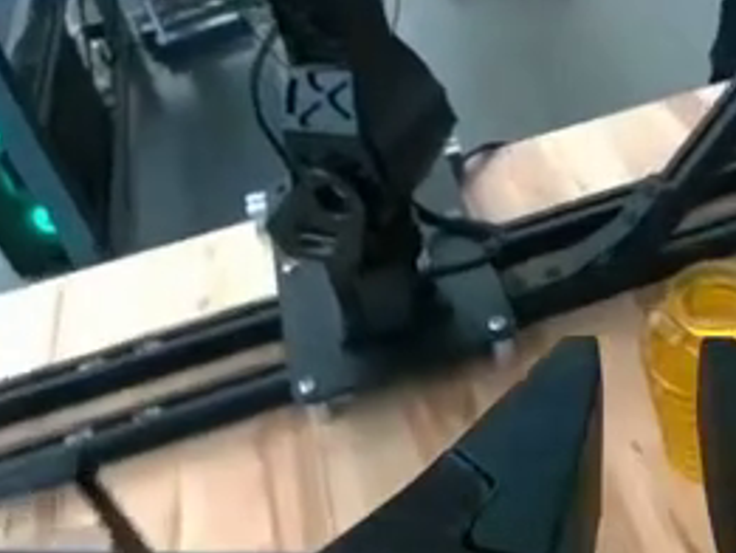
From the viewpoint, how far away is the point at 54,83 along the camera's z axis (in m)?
1.929

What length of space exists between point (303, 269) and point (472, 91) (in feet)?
6.188

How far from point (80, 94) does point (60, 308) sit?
5.165ft

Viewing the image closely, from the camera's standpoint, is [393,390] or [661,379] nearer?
[661,379]

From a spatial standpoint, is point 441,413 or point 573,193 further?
point 573,193

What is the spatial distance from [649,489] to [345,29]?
0.258m

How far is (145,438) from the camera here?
539 mm

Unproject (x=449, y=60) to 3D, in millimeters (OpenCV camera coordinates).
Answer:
(231, -604, 2550)

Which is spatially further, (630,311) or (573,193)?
(573,193)

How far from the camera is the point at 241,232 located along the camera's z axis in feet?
2.213

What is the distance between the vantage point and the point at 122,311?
2.101ft

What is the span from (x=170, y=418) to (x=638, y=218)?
0.280 m

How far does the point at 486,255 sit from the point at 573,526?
48.4 centimetres

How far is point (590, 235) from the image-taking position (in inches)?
22.06

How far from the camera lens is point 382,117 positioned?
1.428 ft

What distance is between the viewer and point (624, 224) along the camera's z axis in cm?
50.7

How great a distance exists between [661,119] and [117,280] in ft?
1.300

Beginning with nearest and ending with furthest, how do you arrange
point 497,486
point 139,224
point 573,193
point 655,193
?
point 497,486 → point 655,193 → point 573,193 → point 139,224

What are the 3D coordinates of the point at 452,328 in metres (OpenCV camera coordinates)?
(0.049, 0.029, 0.515)

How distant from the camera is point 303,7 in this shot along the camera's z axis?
41.5cm

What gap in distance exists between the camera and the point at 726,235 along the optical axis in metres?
0.521

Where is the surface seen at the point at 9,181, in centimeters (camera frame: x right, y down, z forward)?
(-69.6, -19.5, 202.3)

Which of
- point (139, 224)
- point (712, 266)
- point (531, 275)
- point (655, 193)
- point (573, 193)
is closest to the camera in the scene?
point (712, 266)
